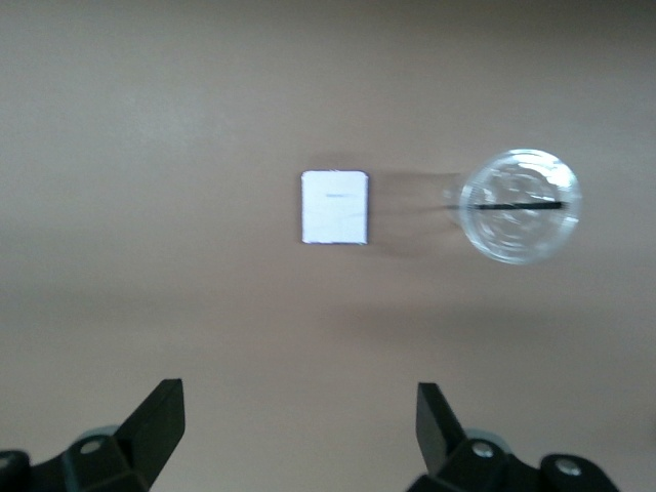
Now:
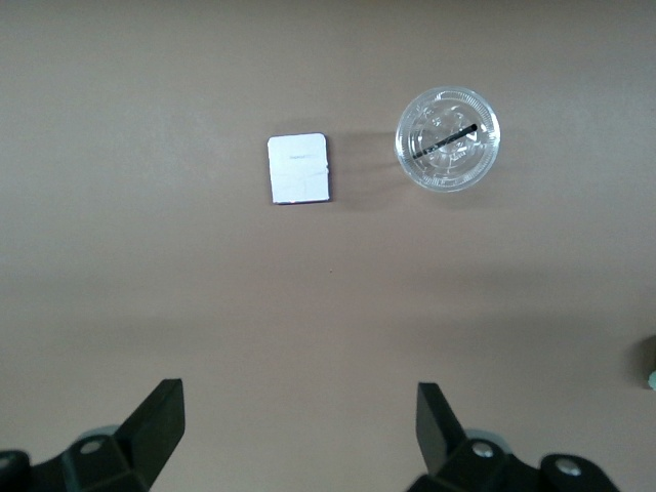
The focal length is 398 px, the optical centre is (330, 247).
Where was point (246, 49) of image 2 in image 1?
[285, 71]
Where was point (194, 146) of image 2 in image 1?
[218, 172]
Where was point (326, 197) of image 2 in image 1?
[361, 240]
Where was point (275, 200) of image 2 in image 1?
[305, 239]
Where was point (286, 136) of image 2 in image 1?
[323, 172]
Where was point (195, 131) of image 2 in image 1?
[220, 157]
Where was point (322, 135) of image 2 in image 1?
[363, 174]
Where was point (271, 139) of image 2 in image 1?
[306, 174]
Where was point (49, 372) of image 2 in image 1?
[39, 405]
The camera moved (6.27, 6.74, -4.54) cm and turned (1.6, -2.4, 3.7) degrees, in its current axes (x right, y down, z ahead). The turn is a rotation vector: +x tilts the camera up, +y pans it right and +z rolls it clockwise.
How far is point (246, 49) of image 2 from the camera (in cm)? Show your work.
In image 1: (285, 71)
Lens distortion: small
Without the rotation = (285, 71) rotated by (-1.6, 2.4, -3.7) degrees = (292, 88)
Parallax in x = 292 - 246 = 46 px
Pixels from centre = 292 - 330 = -38 px
Depth = (focal length · move right - pixels from centre · move ahead) / parallax = (398 · 6.27 - (-38) · (-4.54)) / 46 = (2495.46 - 172.52) / 46 = 2322.94 / 46 = 50.5 cm
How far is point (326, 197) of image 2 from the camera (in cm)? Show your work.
In image 1: (361, 240)
Lens distortion: small
Without the rotation = (361, 240) rotated by (-1.6, 2.4, -3.7) degrees = (378, 249)
Parallax in x = 378 - 326 = 52 px
Pixels from centre = 378 - 330 = 48 px
Depth = (focal length · move right - pixels from centre · move ahead) / parallax = (398 · 6.27 - 48 · (-4.54)) / 52 = (2495.46 - (-217.92)) / 52 = 2713.38 / 52 = 52.2 cm
